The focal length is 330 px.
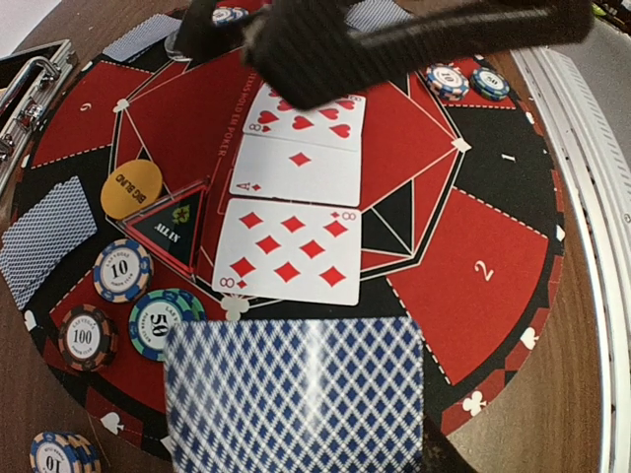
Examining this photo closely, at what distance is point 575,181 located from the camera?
246 millimetres

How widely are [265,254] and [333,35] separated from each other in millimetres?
155

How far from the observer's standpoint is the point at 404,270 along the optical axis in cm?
19.7

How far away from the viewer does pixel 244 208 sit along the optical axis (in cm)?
20.3

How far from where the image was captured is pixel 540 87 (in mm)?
297

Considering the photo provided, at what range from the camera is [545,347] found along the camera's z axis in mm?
186

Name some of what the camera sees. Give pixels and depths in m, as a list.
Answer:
- orange disc (131, 188): 0.199 m
- blue-backed deck (297, 395): 0.063 m

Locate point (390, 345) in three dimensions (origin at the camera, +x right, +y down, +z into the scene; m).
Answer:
(0.014, 0.021, 0.066)

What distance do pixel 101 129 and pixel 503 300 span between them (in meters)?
0.334

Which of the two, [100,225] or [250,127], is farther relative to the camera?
[250,127]

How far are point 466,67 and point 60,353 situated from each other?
0.423 m

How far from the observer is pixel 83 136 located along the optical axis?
219mm

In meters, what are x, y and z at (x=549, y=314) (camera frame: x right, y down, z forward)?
(0.159, 0.048, 0.195)

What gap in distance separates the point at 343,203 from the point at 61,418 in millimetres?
233

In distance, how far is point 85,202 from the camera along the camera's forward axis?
0.196 m

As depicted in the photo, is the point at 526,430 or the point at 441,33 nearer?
the point at 441,33

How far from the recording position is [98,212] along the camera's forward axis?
0.195 meters

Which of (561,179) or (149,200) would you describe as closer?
(149,200)
